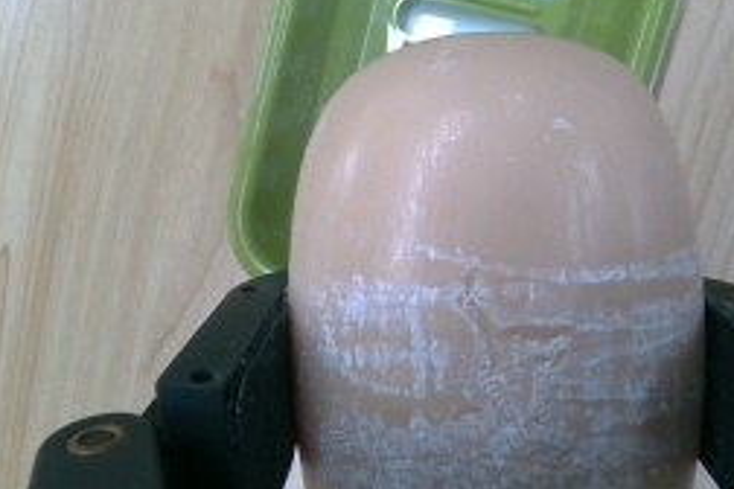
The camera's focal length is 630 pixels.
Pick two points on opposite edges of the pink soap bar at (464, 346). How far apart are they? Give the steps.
Real size ≈ 4.9 cm
Opposite edges: (292, 346), (700, 346)
Apparent size = 700 − 292 = 408 px
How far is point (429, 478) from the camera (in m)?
0.071
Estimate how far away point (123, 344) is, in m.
0.204
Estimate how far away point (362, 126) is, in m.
0.071
